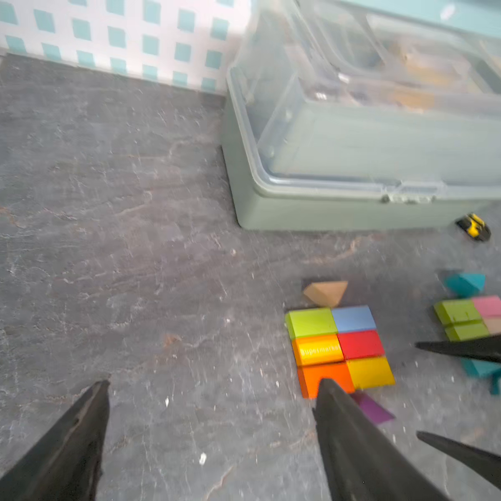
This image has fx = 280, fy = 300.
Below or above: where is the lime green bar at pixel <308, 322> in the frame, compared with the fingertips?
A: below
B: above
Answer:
B: above
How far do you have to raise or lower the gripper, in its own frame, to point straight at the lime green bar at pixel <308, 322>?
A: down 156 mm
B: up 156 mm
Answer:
A: down 156 mm
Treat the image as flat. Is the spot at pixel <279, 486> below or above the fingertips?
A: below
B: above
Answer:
A: below
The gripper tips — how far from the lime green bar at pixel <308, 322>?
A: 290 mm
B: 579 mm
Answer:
A: 290 mm
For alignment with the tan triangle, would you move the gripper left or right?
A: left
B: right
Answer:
B: right
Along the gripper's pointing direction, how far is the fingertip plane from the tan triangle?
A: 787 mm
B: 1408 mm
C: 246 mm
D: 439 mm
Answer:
C: 246 mm
